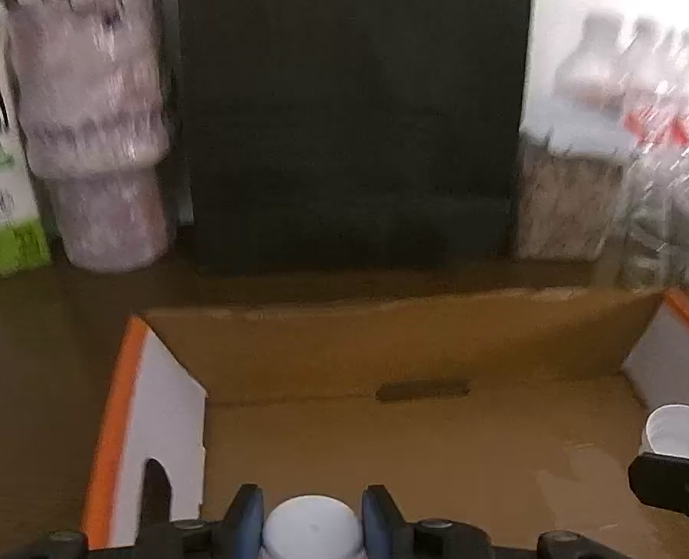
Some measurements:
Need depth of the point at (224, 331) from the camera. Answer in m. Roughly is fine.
Close to 0.31 m.
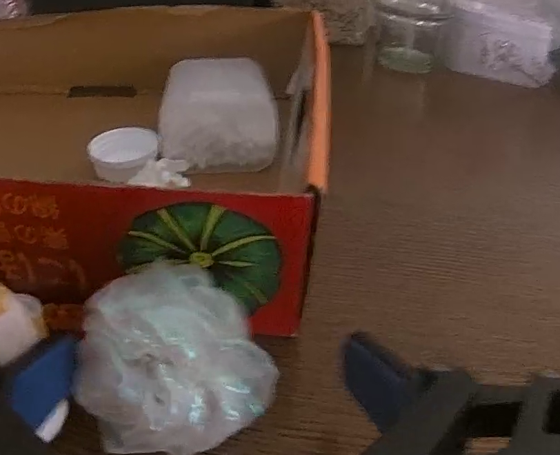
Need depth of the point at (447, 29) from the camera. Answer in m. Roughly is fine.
Close to 0.45 m.
